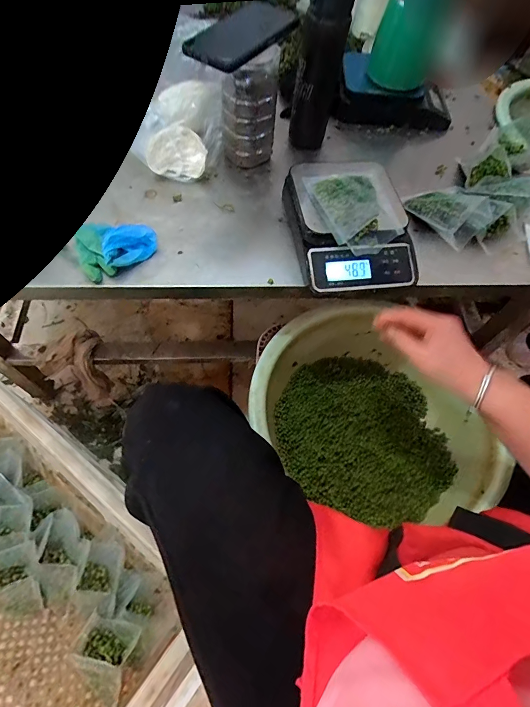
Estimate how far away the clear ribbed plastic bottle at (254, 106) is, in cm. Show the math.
Edges: (257, 55), (248, 169)
Actual span ~ 17.2 cm
Span in pixels = sqrt((257 - 248)**2 + (169 - 55)**2) = 114 px
Focal length ~ 370 px
Depth = focal length * actual span / span in pixels = 370 * 17.2 / 114 = 55.8 cm
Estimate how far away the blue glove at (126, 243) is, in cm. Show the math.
Edges: (101, 246), (157, 246)
Actual span ~ 7.4 cm
Span in pixels = 157 - 101 = 56 px
Depth = focal length * actual span / span in pixels = 370 * 7.4 / 56 = 48.9 cm
